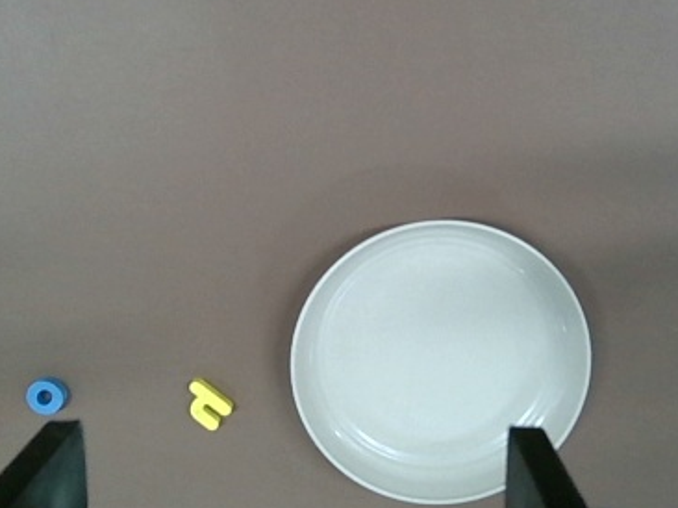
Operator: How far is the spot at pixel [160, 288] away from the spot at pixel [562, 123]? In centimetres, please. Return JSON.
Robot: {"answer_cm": 29.0}
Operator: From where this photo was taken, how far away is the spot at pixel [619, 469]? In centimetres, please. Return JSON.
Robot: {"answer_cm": 52.2}
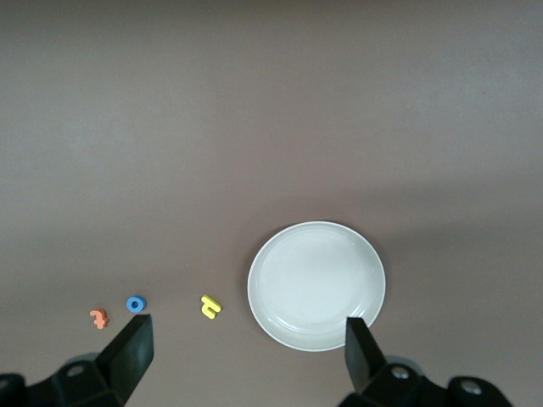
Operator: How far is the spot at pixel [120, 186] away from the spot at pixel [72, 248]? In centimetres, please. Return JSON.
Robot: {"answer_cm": 12.2}
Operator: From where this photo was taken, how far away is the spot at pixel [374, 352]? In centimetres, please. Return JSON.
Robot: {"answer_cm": 11.7}
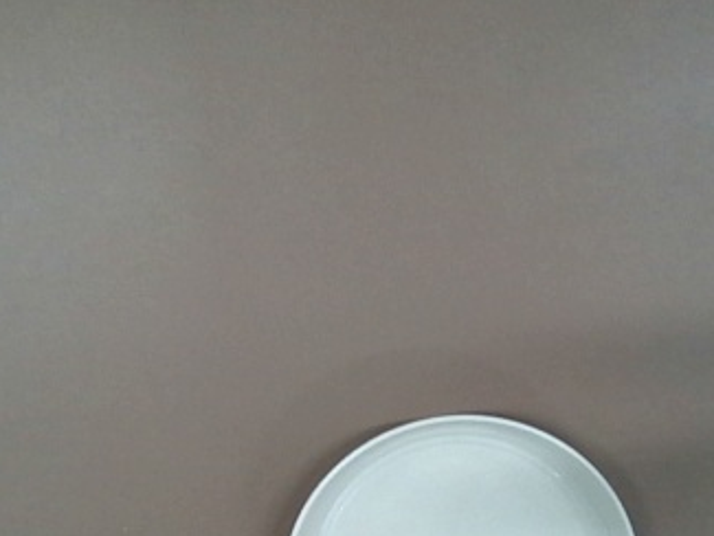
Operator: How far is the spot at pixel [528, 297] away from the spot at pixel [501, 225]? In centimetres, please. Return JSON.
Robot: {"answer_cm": 4.2}
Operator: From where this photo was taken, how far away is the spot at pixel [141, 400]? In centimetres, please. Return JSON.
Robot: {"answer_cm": 47.0}
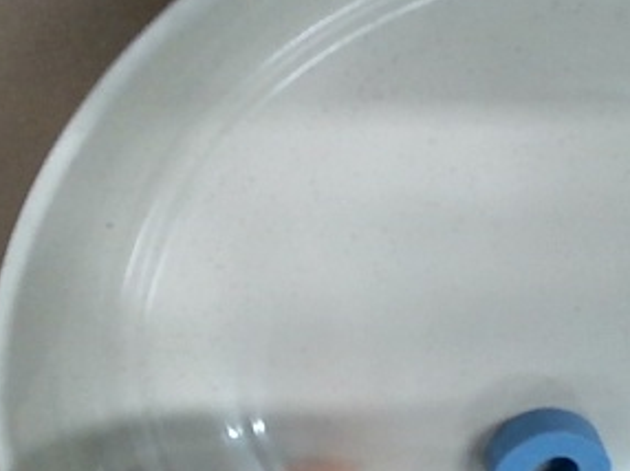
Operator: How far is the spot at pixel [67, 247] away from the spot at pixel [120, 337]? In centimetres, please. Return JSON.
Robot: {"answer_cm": 2.5}
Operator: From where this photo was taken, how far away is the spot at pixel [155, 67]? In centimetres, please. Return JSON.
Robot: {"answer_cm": 11.8}
